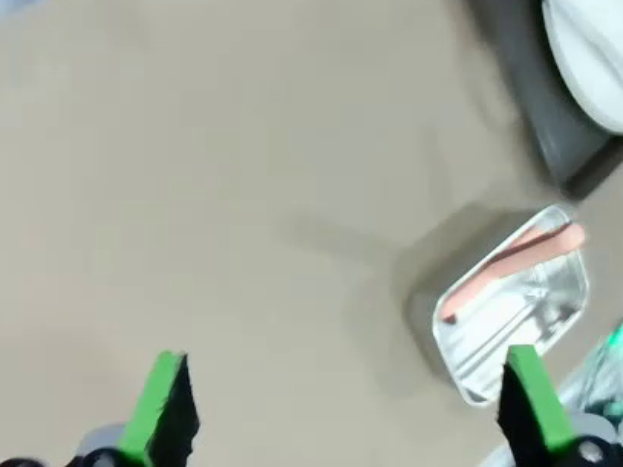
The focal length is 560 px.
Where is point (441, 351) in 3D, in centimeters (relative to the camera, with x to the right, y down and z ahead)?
(10.8, 9.9, 44.9)

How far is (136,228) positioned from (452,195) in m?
0.283

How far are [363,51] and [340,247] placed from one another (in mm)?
167

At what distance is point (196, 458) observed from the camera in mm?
425

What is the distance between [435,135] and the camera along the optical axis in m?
0.490

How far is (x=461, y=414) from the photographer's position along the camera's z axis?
0.540 metres

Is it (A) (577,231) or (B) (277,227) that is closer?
(A) (577,231)

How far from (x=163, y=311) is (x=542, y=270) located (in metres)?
0.390

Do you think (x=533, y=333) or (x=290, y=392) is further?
(x=533, y=333)

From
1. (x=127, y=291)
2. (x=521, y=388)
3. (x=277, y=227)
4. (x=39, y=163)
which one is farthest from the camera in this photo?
(x=277, y=227)

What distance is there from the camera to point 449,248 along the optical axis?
510mm

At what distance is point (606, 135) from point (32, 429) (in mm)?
659

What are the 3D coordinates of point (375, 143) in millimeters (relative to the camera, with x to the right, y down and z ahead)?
(54, -76, 465)

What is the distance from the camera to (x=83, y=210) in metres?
0.374

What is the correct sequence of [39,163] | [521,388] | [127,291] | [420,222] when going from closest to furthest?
[521,388]
[39,163]
[127,291]
[420,222]

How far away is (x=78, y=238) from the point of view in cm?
37.5

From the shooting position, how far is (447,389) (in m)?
0.529

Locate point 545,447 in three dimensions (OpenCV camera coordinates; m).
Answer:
(0.046, 0.043, 0.097)

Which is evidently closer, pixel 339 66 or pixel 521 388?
pixel 521 388

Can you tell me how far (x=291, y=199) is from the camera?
0.440m

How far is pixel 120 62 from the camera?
1.224ft

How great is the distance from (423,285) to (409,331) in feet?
0.145

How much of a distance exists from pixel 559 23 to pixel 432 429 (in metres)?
0.440
